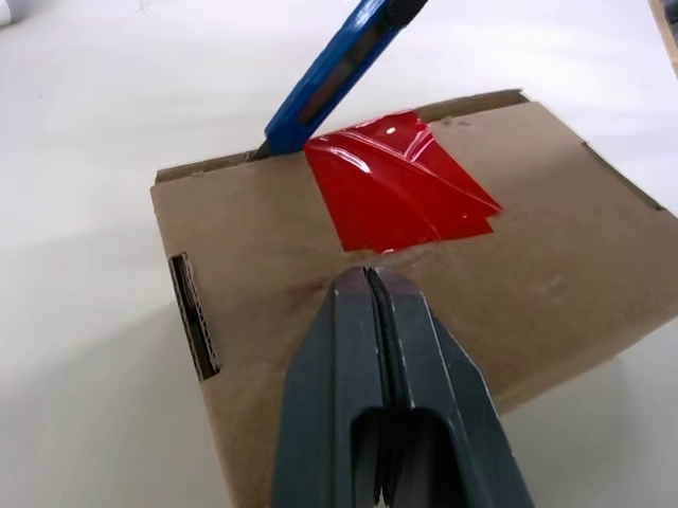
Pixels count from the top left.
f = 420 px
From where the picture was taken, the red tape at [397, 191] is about 13 centimeters away.
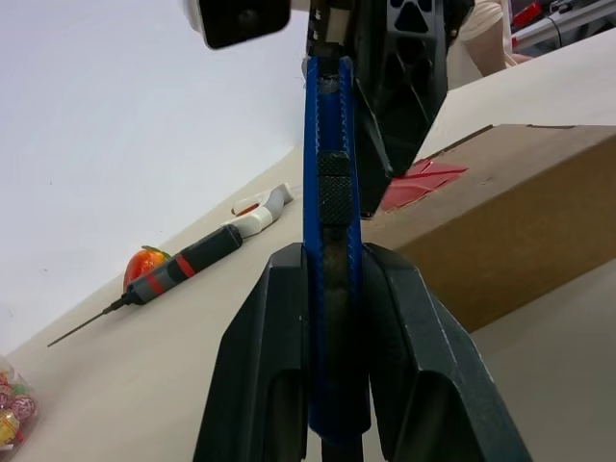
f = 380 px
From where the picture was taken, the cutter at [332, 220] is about 9 centimeters away.
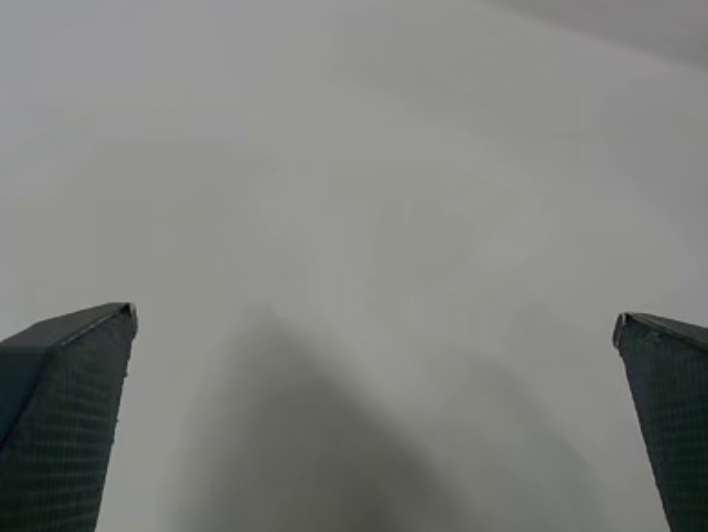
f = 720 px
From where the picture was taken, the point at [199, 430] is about 12 centimeters away.
